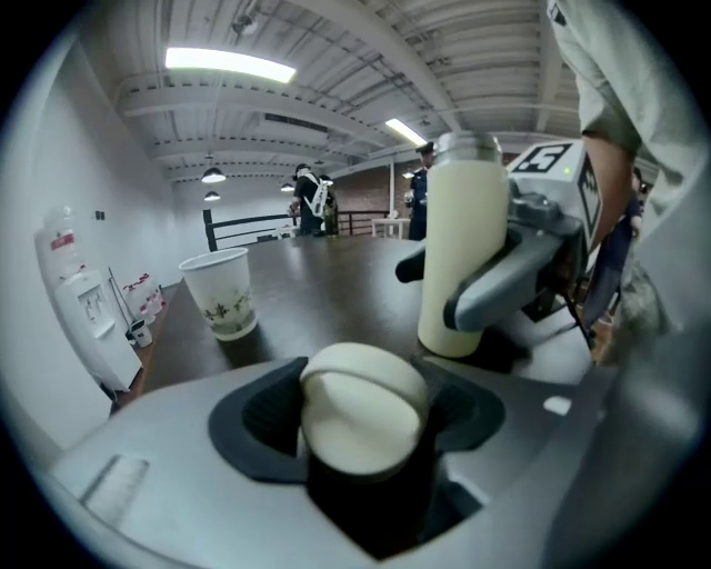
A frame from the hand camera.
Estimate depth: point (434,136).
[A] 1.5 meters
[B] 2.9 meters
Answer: [B] 2.9 meters
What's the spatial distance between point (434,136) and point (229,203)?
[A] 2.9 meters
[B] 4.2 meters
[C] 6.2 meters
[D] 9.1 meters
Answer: [C] 6.2 meters
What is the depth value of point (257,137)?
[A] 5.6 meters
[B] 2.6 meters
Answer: [B] 2.6 meters
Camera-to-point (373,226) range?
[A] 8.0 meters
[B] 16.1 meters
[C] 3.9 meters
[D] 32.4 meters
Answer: [C] 3.9 meters
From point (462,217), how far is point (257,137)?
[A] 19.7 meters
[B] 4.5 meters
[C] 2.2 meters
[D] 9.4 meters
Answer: [B] 4.5 meters
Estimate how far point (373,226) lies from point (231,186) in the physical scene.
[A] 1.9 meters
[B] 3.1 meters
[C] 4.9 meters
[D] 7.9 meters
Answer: [C] 4.9 meters
